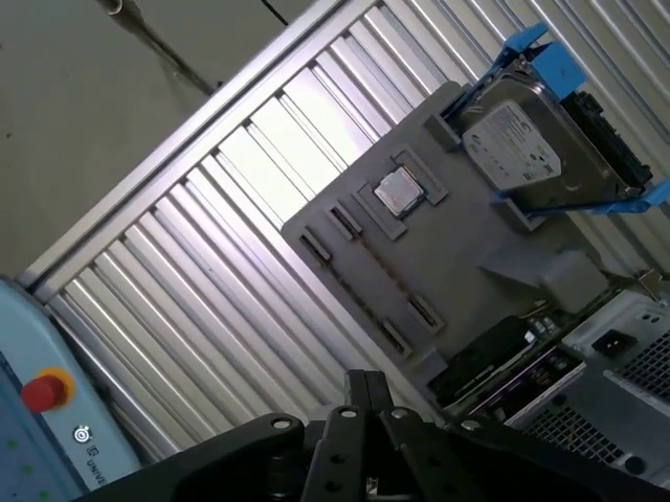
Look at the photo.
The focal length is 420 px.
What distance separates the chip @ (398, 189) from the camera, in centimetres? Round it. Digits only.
36
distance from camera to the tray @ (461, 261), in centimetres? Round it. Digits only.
37
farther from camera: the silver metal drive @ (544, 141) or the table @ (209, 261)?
table
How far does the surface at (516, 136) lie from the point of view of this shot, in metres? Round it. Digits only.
0.27
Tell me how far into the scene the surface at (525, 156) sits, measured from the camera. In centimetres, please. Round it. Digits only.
28
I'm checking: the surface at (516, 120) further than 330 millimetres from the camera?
nope
